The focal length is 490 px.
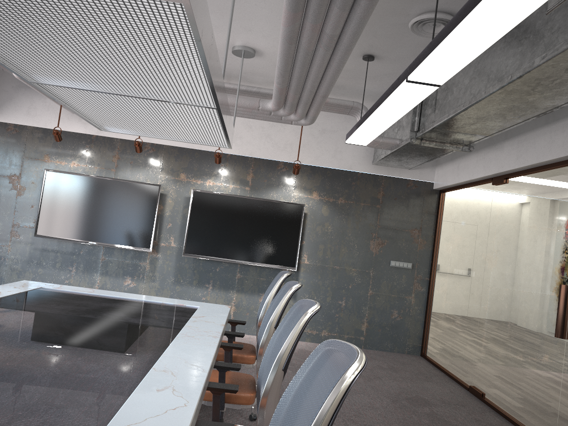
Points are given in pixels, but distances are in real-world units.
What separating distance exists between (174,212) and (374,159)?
297cm

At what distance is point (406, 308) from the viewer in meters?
7.17

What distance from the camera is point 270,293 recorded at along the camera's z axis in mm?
3992

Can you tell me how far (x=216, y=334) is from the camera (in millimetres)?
3280

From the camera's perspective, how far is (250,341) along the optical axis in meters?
6.63

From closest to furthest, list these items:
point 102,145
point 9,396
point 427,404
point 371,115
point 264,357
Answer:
point 9,396
point 264,357
point 371,115
point 427,404
point 102,145

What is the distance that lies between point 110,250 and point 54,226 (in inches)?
32.0

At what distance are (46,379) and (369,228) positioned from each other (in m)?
5.65

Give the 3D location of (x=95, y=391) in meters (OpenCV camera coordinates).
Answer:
(-0.74, 0.71, 1.94)

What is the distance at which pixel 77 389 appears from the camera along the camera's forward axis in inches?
76.8

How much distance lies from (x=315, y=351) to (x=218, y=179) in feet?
18.7

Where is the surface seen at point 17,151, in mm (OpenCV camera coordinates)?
(-3764, -866, 6947)

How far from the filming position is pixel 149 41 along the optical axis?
7.90 ft

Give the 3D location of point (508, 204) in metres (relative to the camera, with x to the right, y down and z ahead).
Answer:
(2.40, -0.09, 5.26)

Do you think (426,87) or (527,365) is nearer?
(426,87)

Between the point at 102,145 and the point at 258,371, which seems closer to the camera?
the point at 258,371

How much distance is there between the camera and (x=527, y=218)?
15.9 ft

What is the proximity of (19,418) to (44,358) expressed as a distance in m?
0.71

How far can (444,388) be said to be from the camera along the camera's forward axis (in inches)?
219

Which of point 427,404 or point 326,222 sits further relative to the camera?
point 326,222

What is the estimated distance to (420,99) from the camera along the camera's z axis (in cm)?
318

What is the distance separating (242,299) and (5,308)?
4.05m

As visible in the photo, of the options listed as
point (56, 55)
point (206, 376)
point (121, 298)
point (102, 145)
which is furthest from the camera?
point (102, 145)
